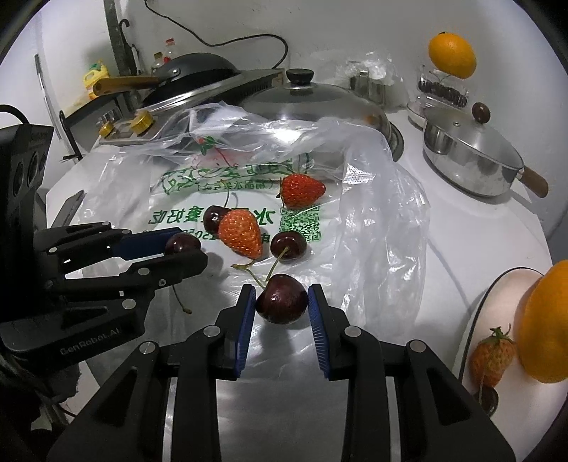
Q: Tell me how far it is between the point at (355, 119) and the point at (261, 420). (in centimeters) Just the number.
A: 31.7
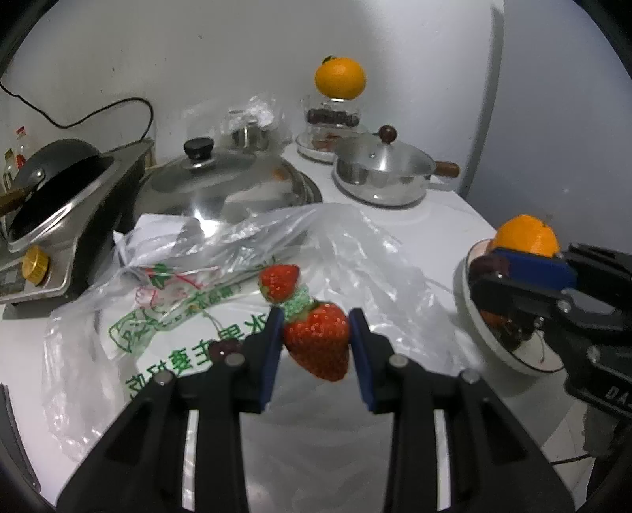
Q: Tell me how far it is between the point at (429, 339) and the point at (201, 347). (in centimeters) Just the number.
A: 18.3
